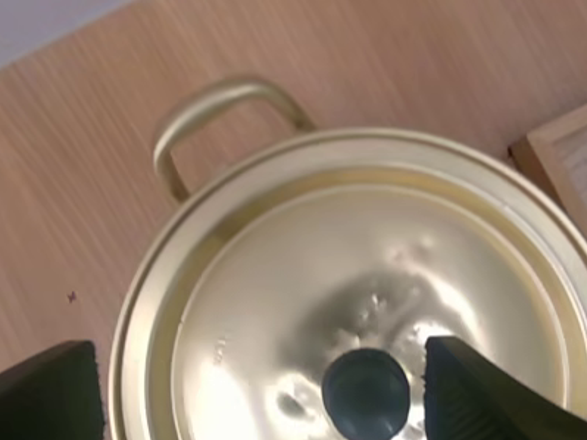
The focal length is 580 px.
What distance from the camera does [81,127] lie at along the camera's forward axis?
28.4 centimetres

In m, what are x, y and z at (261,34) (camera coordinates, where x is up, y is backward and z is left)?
(0.089, -0.281, 0.015)

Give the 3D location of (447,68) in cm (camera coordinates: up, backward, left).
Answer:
(7.2, -27.0, -7.3)

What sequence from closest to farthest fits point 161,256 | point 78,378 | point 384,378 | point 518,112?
point 78,378, point 384,378, point 161,256, point 518,112

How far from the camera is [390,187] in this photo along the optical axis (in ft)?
0.637

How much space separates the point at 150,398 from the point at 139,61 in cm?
16.7

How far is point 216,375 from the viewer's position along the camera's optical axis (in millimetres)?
195

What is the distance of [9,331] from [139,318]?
0.116 meters

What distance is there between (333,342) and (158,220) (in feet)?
0.405

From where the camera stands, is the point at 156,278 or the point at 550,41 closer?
the point at 156,278

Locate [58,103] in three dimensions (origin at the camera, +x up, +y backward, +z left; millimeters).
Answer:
(56, -286, 114)

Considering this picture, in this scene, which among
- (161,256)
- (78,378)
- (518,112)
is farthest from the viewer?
(518,112)

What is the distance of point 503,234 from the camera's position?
19.0 centimetres

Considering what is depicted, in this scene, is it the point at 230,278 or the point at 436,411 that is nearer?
the point at 436,411

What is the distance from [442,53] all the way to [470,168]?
0.104 metres

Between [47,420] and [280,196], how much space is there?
0.369ft

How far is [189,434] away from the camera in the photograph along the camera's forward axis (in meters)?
0.195

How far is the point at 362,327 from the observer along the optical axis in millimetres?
187

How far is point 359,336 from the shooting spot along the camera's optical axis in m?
0.186

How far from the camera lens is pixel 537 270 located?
0.615ft

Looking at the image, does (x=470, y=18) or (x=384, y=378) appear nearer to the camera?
(x=384, y=378)

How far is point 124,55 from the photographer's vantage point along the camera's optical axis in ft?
0.938
